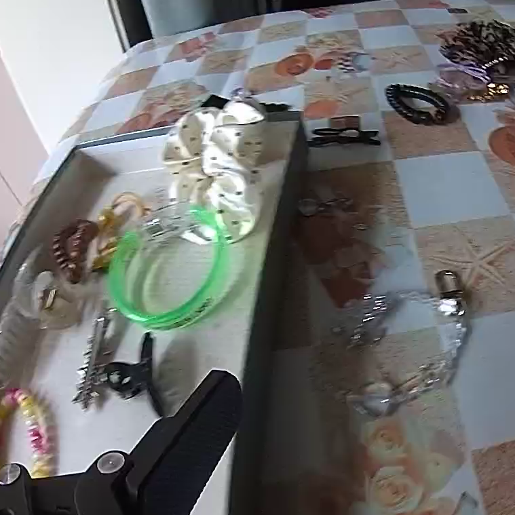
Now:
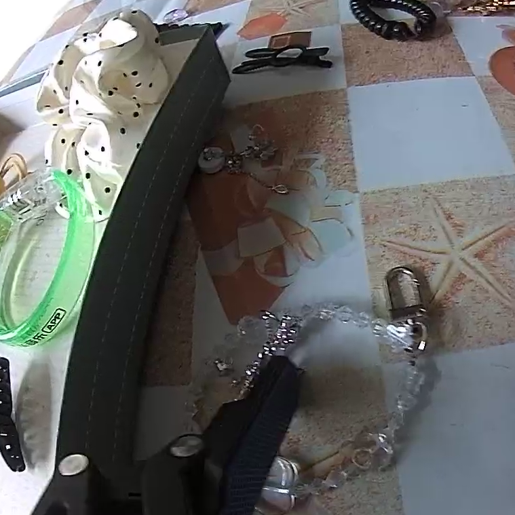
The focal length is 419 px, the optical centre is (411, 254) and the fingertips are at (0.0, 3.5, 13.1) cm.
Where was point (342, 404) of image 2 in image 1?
[415, 348]
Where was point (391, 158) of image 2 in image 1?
[429, 206]
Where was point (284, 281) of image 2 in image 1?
[370, 281]
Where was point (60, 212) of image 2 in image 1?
[187, 237]
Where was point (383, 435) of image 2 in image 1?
[443, 365]
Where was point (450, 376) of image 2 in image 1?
[479, 330]
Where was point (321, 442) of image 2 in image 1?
[404, 371]
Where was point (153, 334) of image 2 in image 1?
[280, 316]
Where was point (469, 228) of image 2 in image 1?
[483, 247]
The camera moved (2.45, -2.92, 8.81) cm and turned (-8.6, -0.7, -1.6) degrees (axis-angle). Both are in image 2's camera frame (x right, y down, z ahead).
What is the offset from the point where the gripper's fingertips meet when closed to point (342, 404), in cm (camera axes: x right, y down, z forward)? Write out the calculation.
Match in image 1: (415, 348)
Lens distortion: small
With the camera's turn undone = (415, 348) rotated by (8.6, 0.7, 1.6) degrees = (418, 284)
Parallax in y = 284 - 404 = -120 px
Pixels from centre = 284 - 254 = 30 px
Depth = (focal length * move down - pixels from centre * move ahead) / parallax = (419 * (-2.92) - 30 * 8.81) / (-120) = (-1223.48 - 264.3) / (-120) = -1487.78 / (-120) = 12.4 cm
Right of the camera ≈ -2.2 cm
Down from the camera ≈ 4.7 cm
Offset = (right, down, depth) - fingertips = (-2.2, 4.7, 12.4) - (0.0, 3.5, 13.1) = (-2.2, 1.2, -0.7) cm
Between the fingers? maybe
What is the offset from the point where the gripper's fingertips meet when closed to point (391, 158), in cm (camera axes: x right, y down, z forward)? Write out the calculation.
Match in image 1: (429, 206)
Lens distortion: small
With the camera's turn undone = (429, 206) rotated by (8.6, 0.7, 1.6) degrees = (437, 141)
Parallax in x = 437 - 391 = 46 px
Pixels from centre = 437 - 411 = 26 px
Depth = (focal length * move right - pixels from centre * move ahead) / parallax = (419 * 2.45 - 26 * 8.81) / 46 = (1026.55 - 229.06) / 46 = 797.49 / 46 = 17.3 cm
Right of the camera = (x - centre x) * depth / focal length = (391 - 411) * 17.3 / 419 = -0.8 cm
Down from the camera = (y - centre y) * depth / focal length = (158 - 254) * 17.3 / 419 = -4.0 cm
Offset = (right, down, depth) - fingertips = (-0.8, -4.0, 17.3) - (0.0, 3.5, 13.1) = (-0.8, -7.5, 4.2) cm
Between the fingers? no
